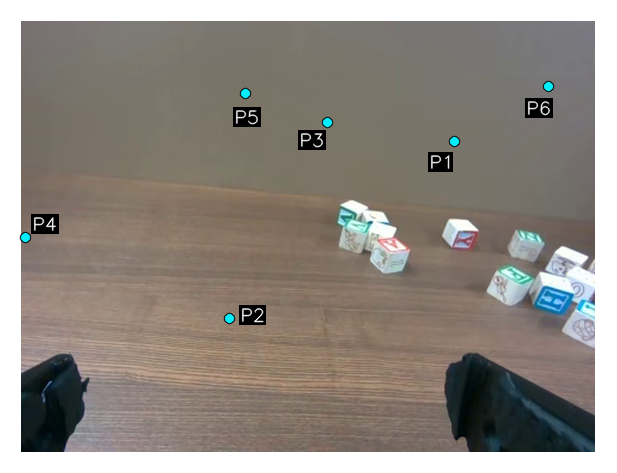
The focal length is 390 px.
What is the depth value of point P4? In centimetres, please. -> ~41cm
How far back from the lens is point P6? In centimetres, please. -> ~58cm
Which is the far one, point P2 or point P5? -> point P5
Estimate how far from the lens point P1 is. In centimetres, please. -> ~61cm
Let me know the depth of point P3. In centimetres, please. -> ~58cm
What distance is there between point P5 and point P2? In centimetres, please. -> ~34cm
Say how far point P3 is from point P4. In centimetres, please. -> ~42cm
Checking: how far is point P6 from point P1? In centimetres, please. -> ~14cm
